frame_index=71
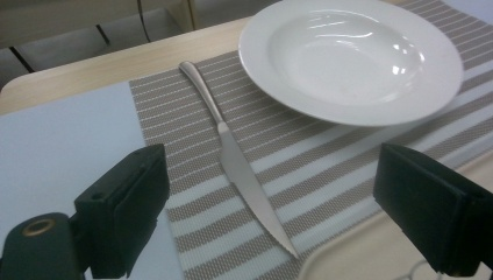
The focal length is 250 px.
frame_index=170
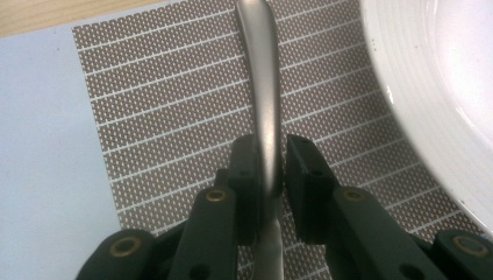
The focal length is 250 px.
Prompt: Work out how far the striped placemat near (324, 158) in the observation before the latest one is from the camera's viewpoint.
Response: about 212 millimeters

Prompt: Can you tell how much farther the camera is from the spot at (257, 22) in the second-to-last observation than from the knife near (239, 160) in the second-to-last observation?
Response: about 68 millimeters

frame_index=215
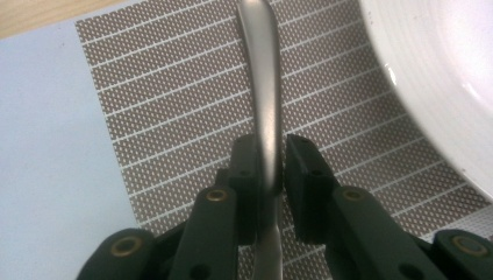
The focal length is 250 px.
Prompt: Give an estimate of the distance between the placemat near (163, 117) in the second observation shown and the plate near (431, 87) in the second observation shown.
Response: about 106 millimeters

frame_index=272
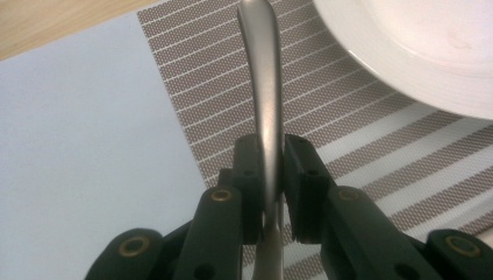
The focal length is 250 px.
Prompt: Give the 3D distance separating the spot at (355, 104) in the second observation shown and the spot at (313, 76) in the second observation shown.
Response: about 24 millimeters

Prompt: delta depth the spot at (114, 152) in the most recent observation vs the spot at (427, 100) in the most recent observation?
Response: about 37 millimeters

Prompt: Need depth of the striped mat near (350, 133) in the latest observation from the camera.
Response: about 166 millimeters

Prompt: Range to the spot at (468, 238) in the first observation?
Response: about 63 millimeters

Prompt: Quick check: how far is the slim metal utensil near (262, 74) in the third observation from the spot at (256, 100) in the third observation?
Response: about 11 millimeters

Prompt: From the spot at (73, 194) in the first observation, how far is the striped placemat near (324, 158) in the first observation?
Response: about 205 millimeters

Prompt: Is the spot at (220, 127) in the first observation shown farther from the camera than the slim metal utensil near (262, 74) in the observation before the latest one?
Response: yes

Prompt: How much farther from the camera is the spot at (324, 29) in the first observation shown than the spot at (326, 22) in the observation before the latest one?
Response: 179 millimeters

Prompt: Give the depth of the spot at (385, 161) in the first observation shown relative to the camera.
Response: about 89 millimeters

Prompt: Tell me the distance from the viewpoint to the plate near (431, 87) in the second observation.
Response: about 91 millimeters

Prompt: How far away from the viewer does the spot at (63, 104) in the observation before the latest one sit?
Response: about 115 millimeters

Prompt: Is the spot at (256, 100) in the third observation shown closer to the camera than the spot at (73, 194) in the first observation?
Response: yes

